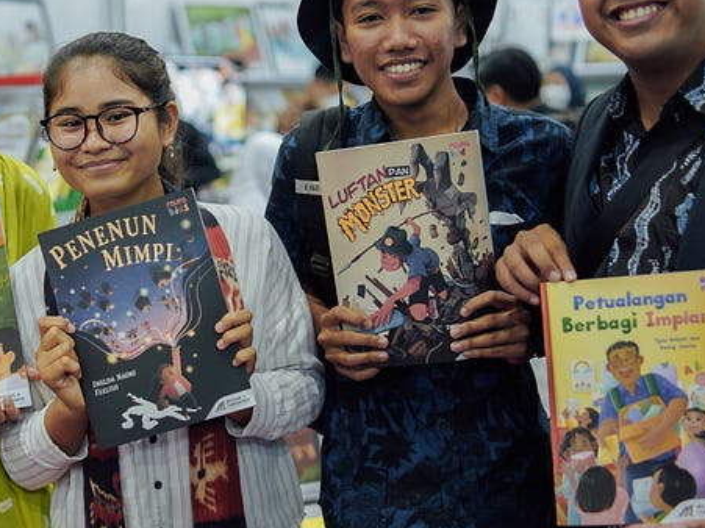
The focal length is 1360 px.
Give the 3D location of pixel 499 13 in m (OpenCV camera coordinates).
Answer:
(0.89, -1.54, 8.56)

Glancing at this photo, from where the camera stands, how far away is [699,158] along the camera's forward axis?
1734 mm

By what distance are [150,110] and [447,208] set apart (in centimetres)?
44

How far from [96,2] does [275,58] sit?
4.61 feet

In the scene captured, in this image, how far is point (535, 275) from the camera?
1841 mm

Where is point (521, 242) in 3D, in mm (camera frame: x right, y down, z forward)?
(225, -28, 1878)

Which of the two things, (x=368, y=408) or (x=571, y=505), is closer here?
(x=571, y=505)

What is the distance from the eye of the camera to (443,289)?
195cm

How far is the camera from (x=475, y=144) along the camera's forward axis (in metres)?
1.93

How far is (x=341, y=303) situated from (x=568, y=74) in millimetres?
6352

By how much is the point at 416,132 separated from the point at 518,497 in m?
0.57

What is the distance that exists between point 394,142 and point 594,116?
0.96ft

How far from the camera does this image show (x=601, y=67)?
8678 millimetres

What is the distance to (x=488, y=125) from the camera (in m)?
2.09

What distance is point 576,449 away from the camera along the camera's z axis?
1.69m

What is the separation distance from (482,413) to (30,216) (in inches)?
30.0

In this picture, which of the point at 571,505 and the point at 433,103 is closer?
the point at 571,505

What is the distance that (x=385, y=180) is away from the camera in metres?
1.93

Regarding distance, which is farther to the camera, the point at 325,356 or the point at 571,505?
the point at 325,356

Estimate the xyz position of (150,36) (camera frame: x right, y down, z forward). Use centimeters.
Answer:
(-116, -131, 778)

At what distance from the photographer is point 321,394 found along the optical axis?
201 cm
